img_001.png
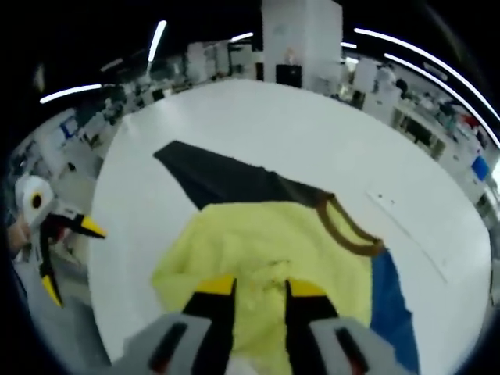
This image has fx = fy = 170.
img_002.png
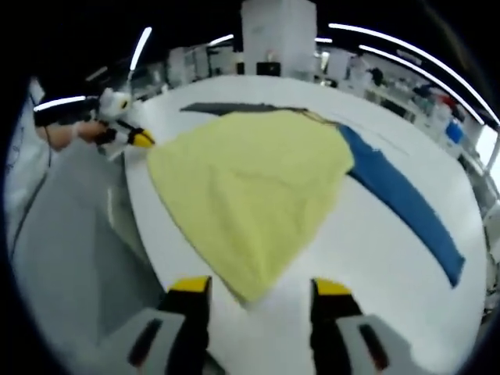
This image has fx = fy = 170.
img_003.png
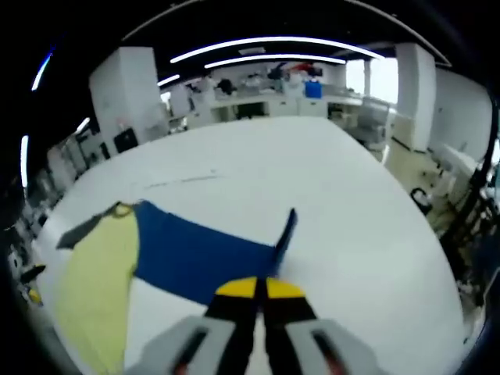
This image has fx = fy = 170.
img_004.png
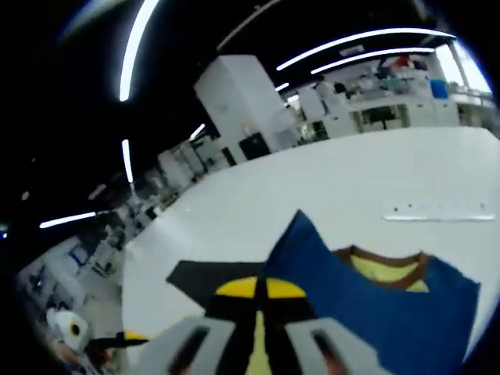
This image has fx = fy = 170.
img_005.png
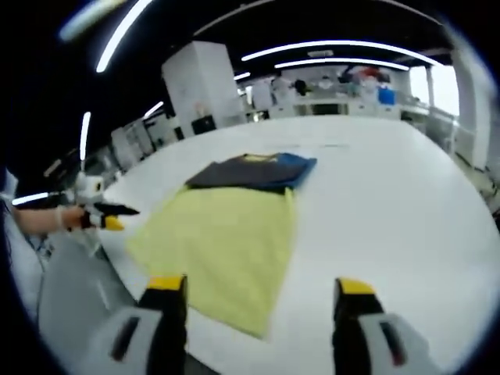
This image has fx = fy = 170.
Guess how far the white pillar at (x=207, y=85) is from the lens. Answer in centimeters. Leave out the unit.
221.7
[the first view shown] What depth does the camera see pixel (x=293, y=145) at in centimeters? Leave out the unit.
39.6
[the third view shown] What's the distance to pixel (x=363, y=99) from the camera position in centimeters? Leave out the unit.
167.7
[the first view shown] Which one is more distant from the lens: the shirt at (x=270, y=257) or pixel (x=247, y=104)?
pixel (x=247, y=104)
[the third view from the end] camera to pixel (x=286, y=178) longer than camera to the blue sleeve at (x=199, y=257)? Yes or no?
yes
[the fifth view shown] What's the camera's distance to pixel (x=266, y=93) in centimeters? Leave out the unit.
212.3
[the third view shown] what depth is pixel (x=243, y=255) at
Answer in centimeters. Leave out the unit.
22.8
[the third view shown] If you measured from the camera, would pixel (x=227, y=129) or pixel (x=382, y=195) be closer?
pixel (x=382, y=195)
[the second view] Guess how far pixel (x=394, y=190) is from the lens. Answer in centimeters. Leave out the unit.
21.1
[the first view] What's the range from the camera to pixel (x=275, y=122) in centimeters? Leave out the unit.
49.4
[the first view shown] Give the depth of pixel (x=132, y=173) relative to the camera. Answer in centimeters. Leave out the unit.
36.4
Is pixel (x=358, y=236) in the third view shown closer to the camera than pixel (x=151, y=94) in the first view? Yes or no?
yes
